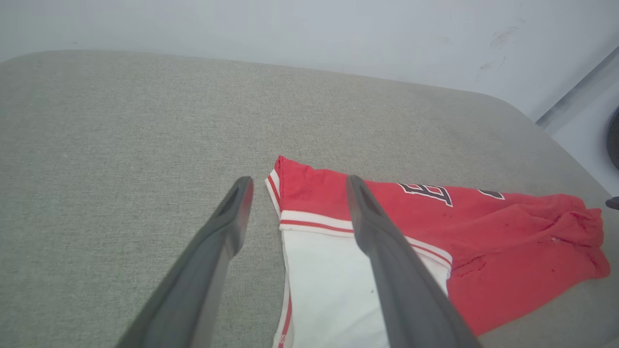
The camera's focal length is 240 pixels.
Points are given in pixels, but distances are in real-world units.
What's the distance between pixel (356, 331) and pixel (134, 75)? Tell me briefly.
The distance separating pixel (356, 331) and pixel (134, 75) is roughly 423 mm.
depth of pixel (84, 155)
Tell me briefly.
Pixel (84, 155) lies at roughly 231 mm from the camera.
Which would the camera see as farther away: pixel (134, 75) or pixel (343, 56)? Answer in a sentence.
Out of pixel (134, 75) and pixel (343, 56), the one further from the camera is pixel (343, 56).
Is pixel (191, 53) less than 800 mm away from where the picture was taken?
yes
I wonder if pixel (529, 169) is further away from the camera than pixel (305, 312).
yes
